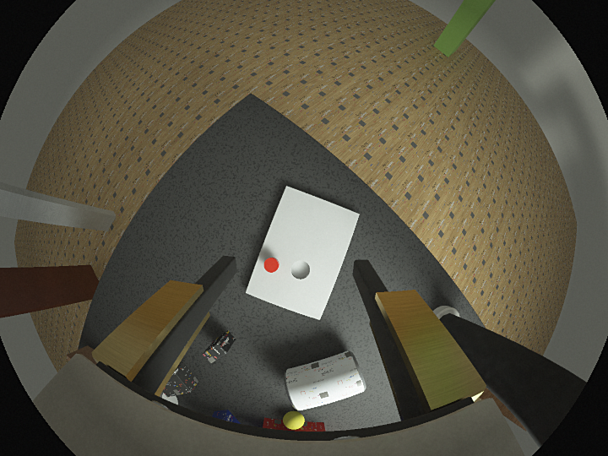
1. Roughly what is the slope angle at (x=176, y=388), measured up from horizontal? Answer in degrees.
0
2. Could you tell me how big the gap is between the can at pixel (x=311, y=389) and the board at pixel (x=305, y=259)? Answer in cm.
6.5
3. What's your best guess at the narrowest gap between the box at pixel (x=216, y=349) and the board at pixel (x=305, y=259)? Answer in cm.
7.8
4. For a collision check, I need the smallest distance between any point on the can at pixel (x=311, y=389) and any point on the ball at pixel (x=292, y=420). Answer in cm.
5.0
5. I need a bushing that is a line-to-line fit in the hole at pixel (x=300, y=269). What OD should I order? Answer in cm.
2.8
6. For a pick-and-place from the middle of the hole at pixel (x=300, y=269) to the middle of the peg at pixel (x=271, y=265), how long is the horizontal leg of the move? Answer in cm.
4.2
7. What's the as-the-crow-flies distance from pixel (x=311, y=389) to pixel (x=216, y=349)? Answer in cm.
14.4
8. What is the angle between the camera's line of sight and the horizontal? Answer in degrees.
84
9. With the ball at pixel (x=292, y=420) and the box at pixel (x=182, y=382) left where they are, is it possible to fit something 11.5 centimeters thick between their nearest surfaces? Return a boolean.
true
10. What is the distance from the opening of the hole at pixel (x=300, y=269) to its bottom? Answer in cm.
1.0
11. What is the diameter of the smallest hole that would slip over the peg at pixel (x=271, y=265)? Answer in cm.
2.1
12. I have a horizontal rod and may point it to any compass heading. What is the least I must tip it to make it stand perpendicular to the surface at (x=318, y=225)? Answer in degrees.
90
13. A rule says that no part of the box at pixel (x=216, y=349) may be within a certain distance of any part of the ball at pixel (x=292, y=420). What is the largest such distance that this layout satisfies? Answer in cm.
17.4
